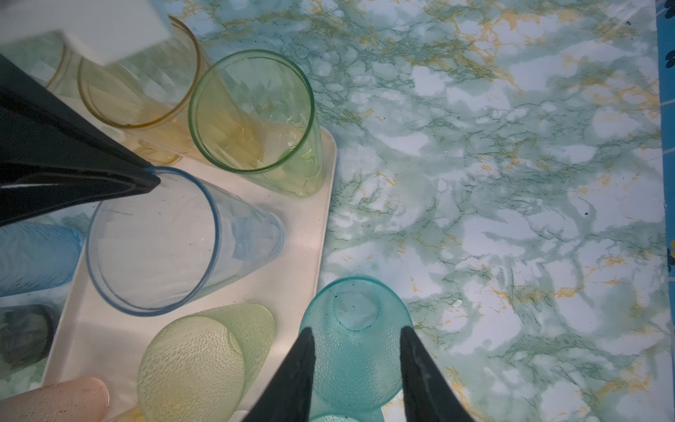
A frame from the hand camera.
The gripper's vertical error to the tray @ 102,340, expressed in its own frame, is 6.1 in down.
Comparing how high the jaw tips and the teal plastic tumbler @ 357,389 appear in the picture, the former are higher.
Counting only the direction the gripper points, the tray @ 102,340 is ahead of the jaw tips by 4.2 in.
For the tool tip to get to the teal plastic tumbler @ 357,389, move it 0.1 in to the right, 3.3 in down and 1.1 in forward.
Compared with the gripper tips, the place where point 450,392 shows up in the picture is lower.
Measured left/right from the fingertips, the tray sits 10.9 in to the left.
